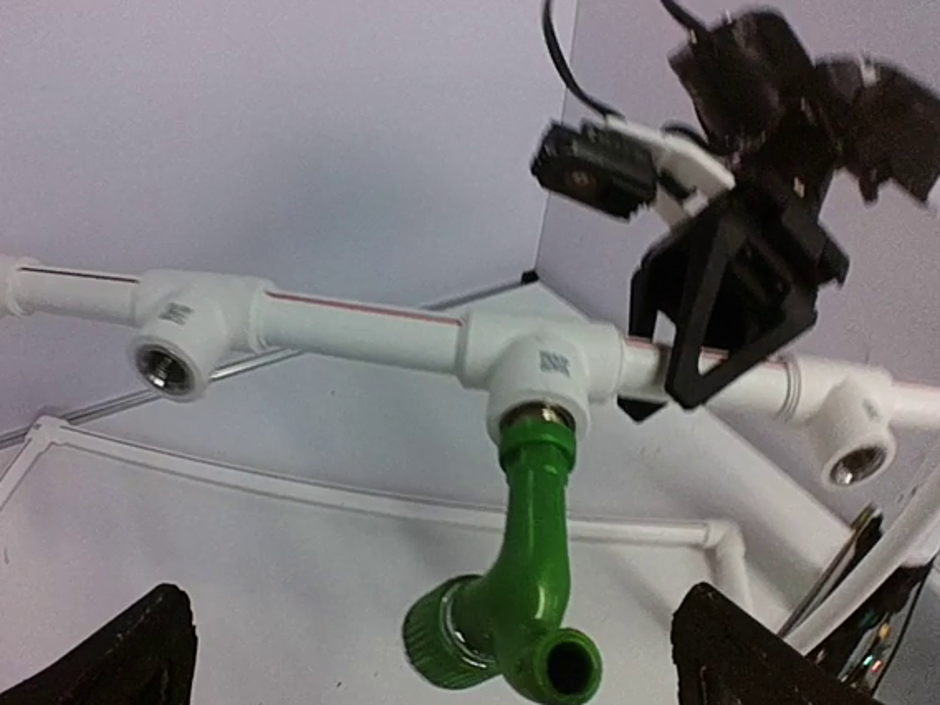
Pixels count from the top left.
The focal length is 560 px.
If a grasp were aimed at the exact centre of this view, on which side of the gripper would the white tee fitting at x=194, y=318 be, left or right?
A: right
B: left
B
Would rotating the camera to the right push the white tee fitting further from the centre of view?
A: yes
B: no
A
